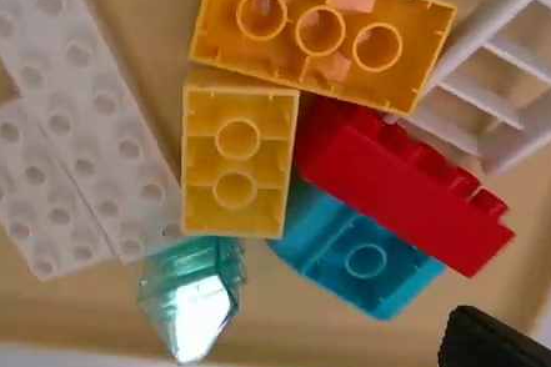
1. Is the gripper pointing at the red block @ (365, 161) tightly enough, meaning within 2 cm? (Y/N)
N.
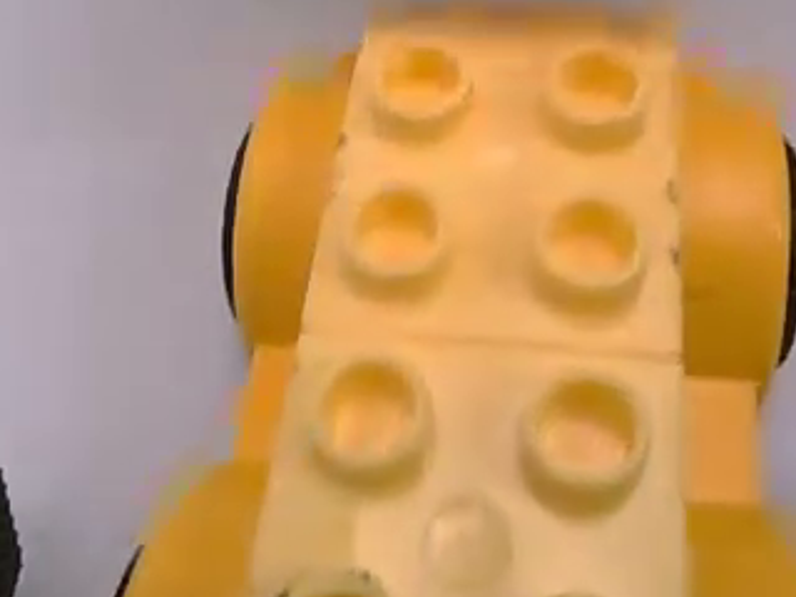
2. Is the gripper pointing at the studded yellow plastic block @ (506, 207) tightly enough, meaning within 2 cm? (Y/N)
N.
